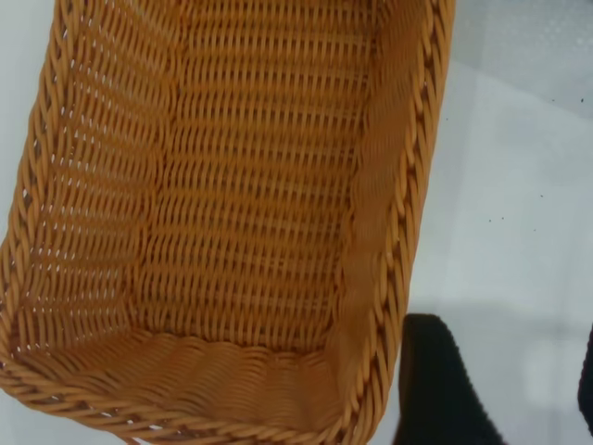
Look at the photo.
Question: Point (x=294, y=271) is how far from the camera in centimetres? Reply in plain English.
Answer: The distance from the camera to point (x=294, y=271) comes out to 35.2 centimeters.

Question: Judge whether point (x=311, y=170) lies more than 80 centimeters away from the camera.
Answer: no

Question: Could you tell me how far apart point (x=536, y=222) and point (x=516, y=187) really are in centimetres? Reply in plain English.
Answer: The vector from point (x=536, y=222) to point (x=516, y=187) has a length of 2.5 centimeters.

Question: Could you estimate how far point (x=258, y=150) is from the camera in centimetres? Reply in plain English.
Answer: The distance from the camera to point (x=258, y=150) is 36.0 centimeters.

